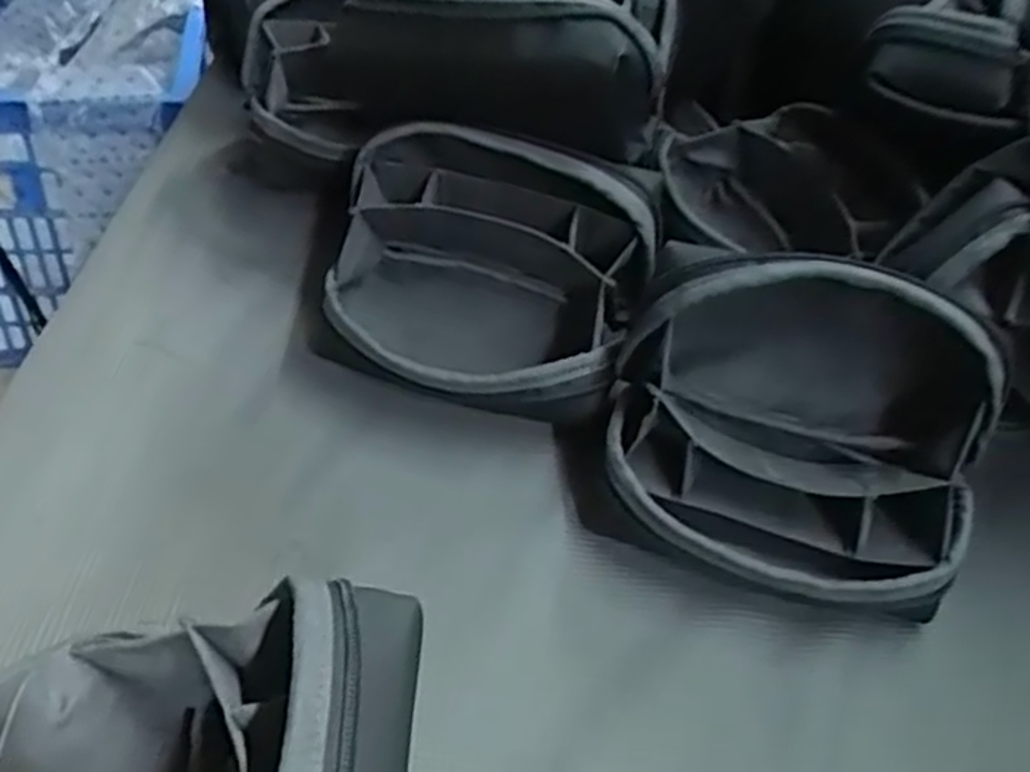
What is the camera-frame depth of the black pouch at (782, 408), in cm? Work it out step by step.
Edges: (613, 368), (974, 459)
True span parallel to the image plane ≈ 16.4 cm
Apparent span = √((974 − 613)² + (459 − 368)²) = 372 px
Focal length ≈ 910 px
Depth = focal length × true span ÷ apparent span = 910 × 16.4 ÷ 372 = 40.1 cm
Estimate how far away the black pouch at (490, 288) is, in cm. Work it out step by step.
Edges: (349, 194), (653, 271)
True span parallel to the image plane ≈ 16.0 cm
Apparent span = √((653 − 349)² + (271 − 194)²) = 314 px
Depth = focal length × true span ÷ apparent span = 910 × 16.0 ÷ 314 = 46.4 cm
